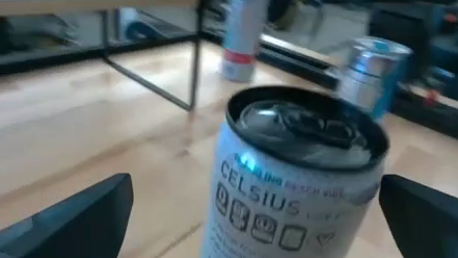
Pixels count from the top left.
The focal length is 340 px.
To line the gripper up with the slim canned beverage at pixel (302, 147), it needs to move 1.3 cm to the right.
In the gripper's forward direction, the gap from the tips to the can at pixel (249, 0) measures 41.8 cm.
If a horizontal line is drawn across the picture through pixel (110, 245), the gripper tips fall above it.
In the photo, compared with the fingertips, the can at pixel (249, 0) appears higher.
